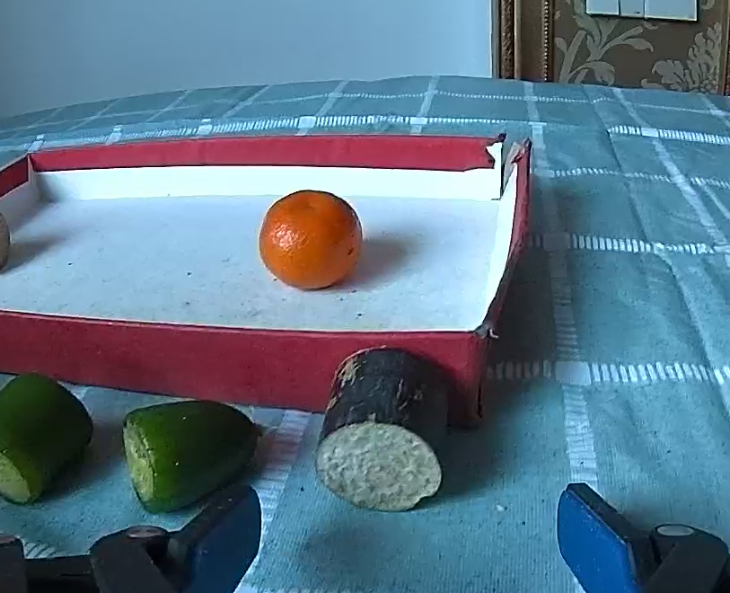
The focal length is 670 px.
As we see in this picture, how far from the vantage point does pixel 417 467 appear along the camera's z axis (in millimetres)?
170

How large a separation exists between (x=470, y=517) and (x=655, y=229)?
0.716ft

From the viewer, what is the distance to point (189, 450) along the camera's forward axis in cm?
17.8

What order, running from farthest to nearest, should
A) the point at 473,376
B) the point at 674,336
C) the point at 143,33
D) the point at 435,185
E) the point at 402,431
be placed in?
the point at 143,33
the point at 435,185
the point at 674,336
the point at 473,376
the point at 402,431

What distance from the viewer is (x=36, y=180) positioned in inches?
16.48

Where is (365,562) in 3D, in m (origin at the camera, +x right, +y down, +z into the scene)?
(0.000, 0.068, 0.163)

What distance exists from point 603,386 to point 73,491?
17.9cm

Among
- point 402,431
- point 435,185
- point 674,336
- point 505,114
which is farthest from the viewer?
point 505,114

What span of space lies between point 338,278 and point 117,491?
131 mm

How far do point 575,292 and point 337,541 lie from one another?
6.19 inches

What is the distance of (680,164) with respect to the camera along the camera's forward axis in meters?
0.417

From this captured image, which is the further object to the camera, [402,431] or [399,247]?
[399,247]

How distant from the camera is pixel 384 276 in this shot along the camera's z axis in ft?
0.971

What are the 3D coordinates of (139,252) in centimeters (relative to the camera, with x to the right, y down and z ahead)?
(-11.6, -2.4, 33.4)

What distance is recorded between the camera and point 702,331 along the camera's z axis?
24.4cm

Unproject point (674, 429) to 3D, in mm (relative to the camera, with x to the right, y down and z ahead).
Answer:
(99, 42, 197)

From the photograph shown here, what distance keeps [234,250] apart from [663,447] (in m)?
0.218

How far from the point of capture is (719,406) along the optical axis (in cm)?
20.4

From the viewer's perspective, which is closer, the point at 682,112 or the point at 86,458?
the point at 86,458

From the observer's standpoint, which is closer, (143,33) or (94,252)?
(94,252)

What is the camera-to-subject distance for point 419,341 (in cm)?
19.4

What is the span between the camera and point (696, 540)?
8.3 cm

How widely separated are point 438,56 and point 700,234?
0.668 metres
